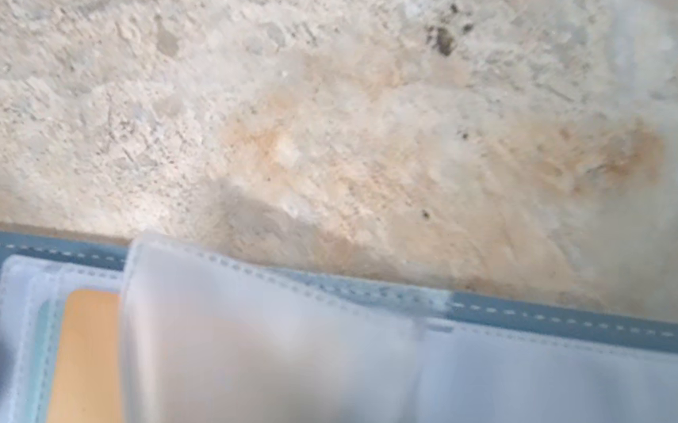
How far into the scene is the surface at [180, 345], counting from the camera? 100mm.
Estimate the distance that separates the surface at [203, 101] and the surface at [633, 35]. 93mm.
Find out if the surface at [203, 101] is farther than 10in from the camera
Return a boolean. False
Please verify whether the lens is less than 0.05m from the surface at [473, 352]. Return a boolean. False
